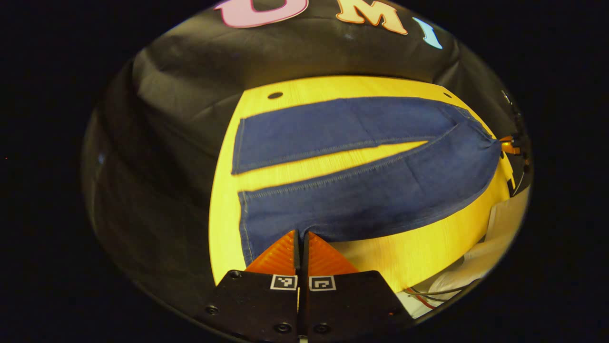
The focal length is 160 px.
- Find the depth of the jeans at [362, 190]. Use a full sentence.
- The depth of the jeans at [362, 190] is 21.3cm.
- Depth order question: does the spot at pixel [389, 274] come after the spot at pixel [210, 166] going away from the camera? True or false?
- false
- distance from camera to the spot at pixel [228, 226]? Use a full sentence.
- Along the camera's viewing axis, the spot at pixel [228, 226] is 21.6cm out.
